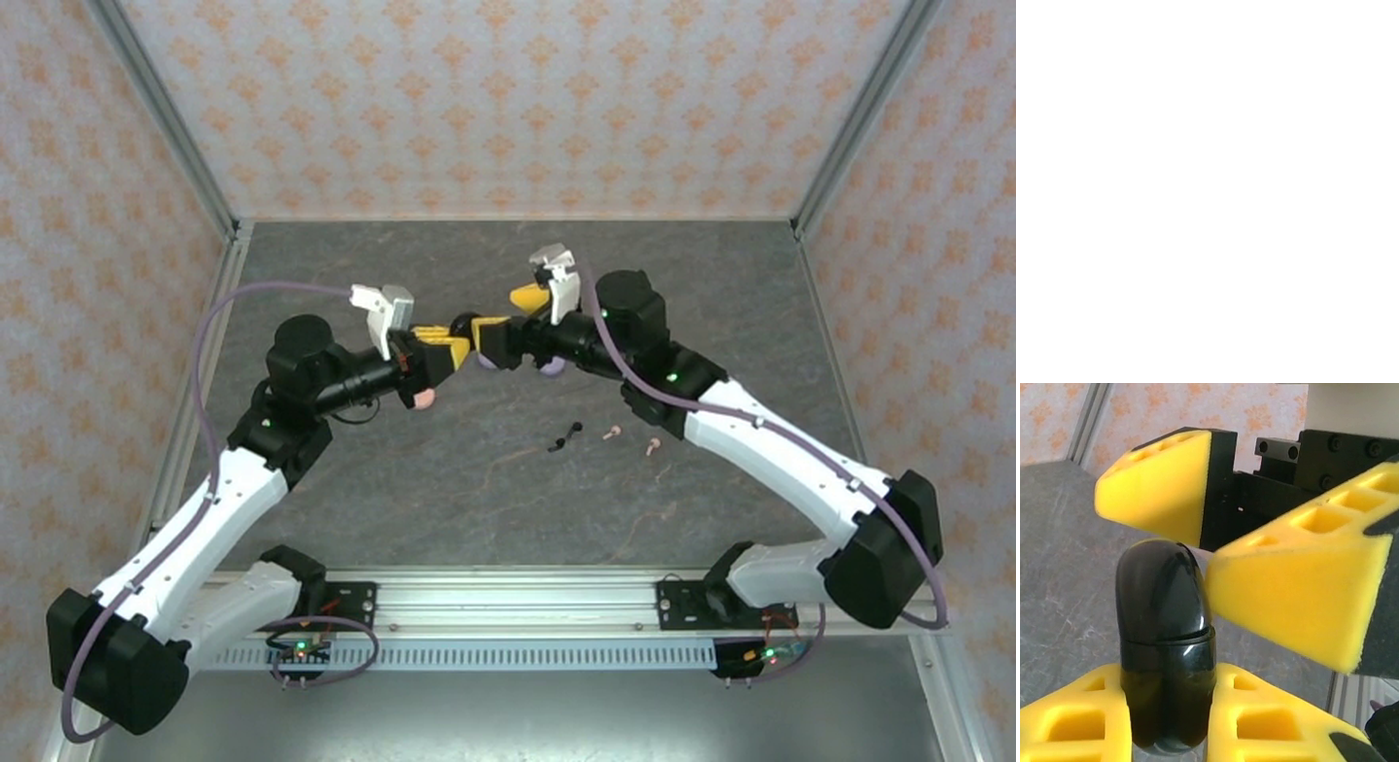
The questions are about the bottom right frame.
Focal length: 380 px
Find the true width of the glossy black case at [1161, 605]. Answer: roughly 1.9 cm
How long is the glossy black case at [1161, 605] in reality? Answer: It comes to about 4.4 cm.
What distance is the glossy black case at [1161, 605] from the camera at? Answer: It's about 7.3 cm away.
